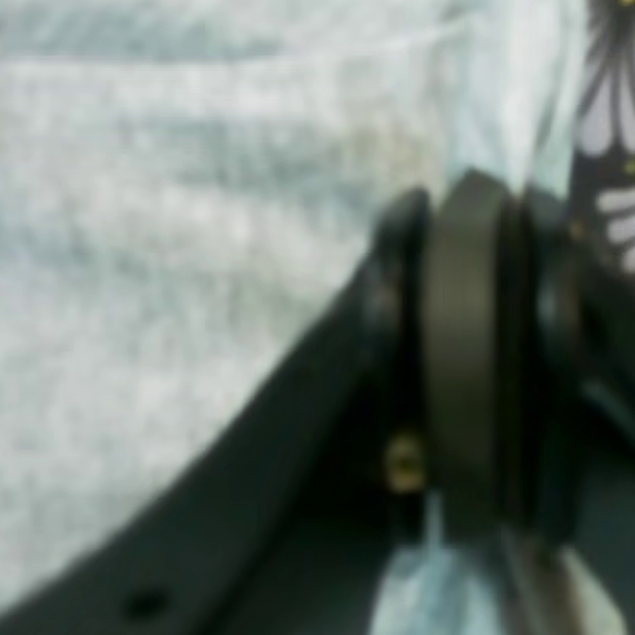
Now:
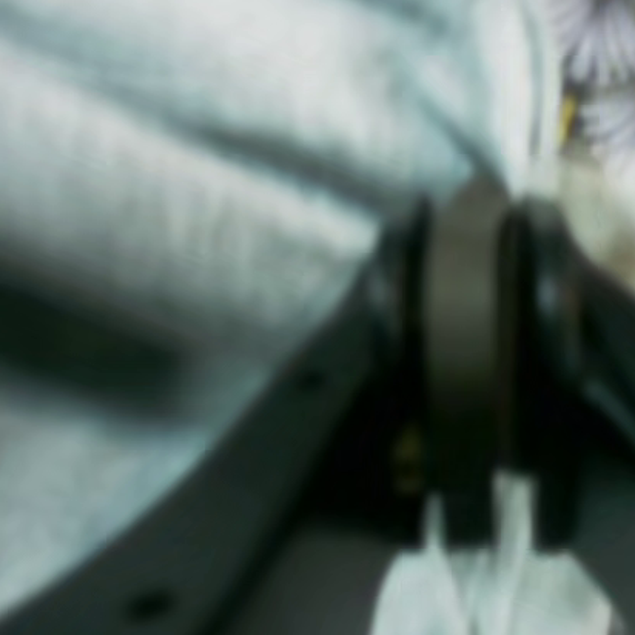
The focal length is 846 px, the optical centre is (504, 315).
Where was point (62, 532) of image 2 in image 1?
out of view
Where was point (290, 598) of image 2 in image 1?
on the gripper
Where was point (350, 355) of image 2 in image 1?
on the gripper
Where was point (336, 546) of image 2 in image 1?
on the gripper
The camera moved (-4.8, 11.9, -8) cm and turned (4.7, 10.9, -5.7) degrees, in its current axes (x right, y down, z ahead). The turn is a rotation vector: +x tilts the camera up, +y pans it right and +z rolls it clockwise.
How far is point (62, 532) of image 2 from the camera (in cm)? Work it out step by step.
Same point in image 1: out of view, so can't triangulate
Depth ≈ 14.8 cm
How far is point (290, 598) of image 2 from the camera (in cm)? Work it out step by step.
Same point in image 1: it moves with the camera, so can't triangulate
Depth ≈ 6.8 cm
